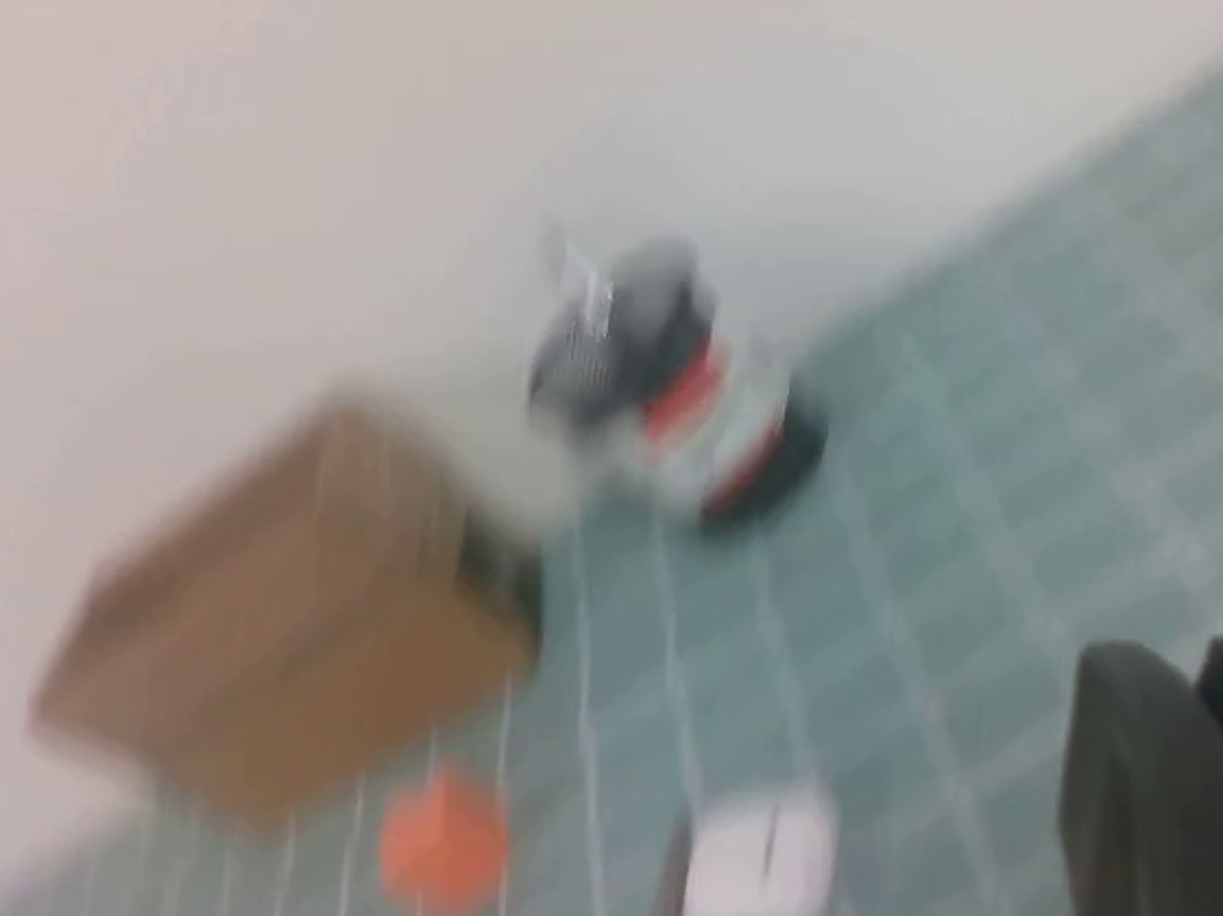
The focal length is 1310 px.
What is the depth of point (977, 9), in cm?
55.4
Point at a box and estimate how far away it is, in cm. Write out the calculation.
Location: (336, 605)
Endpoints: (135, 758), (471, 504)
Size in the image = sqrt((471 - 135)^2 + (758 - 504)^2) = 421 px
Actual size: about 19.1 cm
Distance from the camera = focal length * actual size / size in the image = 1310 * 19.1 / 421 = 59.4 cm
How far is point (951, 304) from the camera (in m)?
0.566
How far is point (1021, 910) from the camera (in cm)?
36.0
